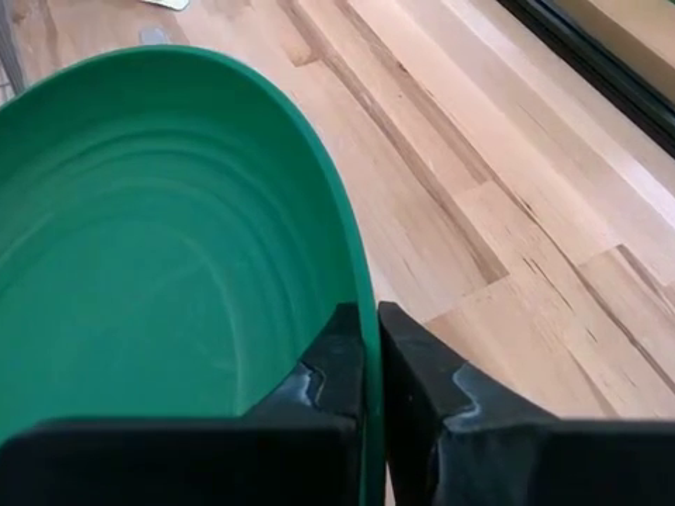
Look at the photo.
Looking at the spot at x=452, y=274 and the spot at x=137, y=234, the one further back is the spot at x=452, y=274.
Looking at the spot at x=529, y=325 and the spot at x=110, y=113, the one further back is the spot at x=529, y=325.
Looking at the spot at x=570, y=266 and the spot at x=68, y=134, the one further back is the spot at x=570, y=266.
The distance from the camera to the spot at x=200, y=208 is 0.159 m.
